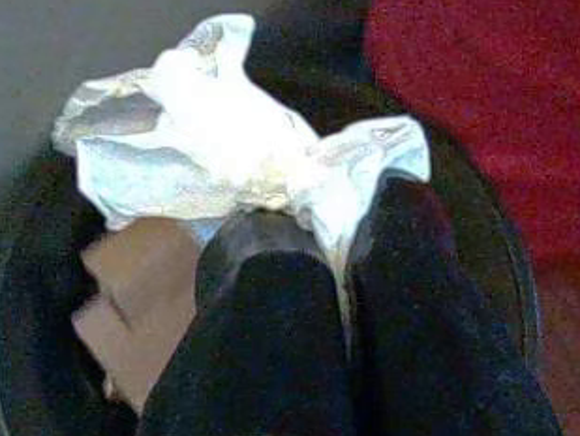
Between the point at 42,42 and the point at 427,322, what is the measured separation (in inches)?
11.49

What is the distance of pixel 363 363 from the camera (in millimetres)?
67

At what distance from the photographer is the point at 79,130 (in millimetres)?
105

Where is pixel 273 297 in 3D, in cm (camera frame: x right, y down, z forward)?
(-0.2, 0.7, 6.5)

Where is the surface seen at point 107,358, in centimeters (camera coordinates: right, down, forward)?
(-11.1, 8.6, 45.7)

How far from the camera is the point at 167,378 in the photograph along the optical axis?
0.063 meters

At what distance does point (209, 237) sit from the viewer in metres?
0.098

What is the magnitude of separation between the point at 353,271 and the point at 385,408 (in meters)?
0.019

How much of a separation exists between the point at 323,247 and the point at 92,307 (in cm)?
39.3

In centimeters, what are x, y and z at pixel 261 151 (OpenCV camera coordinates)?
(-0.4, -0.8, 9.7)

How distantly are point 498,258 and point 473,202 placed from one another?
0.114 feet

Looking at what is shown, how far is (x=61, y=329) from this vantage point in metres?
0.446

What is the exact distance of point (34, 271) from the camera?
42.2 centimetres

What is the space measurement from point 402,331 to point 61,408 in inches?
16.26

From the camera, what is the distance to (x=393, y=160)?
0.095 meters

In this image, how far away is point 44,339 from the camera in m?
0.433

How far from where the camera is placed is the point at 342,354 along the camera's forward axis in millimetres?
63
